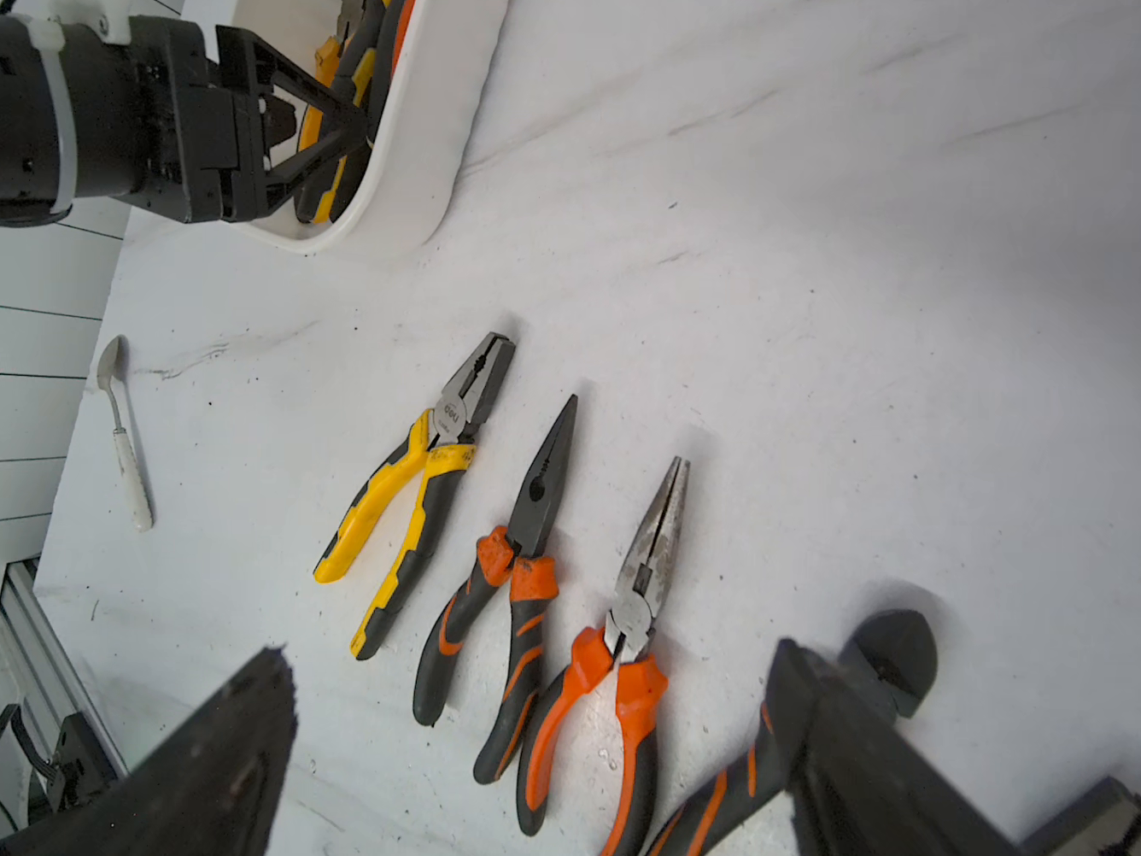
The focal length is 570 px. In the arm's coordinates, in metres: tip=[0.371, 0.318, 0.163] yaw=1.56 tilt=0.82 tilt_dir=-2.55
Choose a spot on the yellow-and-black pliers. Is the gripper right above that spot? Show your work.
Yellow-and-black pliers: pixel (435, 452)
Spot straight below the gripper: (736, 564)
Error right in the picture ≈ -0.138 m
Error up in the picture ≈ 0.040 m
Picture right, in the arm's axes = (cos(yaw), sin(yaw)) = (cos(1.56), sin(1.56)) = (0.011, 1.000)
Picture up, in the arm's axes = (-sin(yaw), cos(yaw)) = (-1.000, 0.011)
Move = error right * picture right + error up * picture up = -0.138 * (0.011, 1.000) + 0.040 * (-1.000, 0.011) = (-0.042, -0.138) m
Target = tip + move = (0.371, 0.318) + (-0.042, -0.138) = (0.329, 0.180) m
Distance to move = sqrt((-0.042)^2 + (-0.138)^2) = 0.144 m
Lined up (within 0.02 m)? 0.144 >= 0.02, so no
